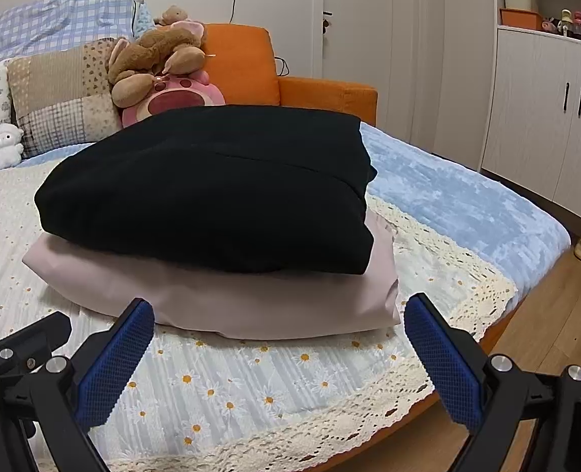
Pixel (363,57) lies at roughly 180.8 cm from the camera.
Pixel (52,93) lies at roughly 68.2 cm from the camera.
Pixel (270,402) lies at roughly 18.3 cm from the camera.
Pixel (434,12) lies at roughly 165.1 cm from the camera.
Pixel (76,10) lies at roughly 78.3 cm from the camera.
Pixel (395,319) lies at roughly 21.2 cm from the camera.
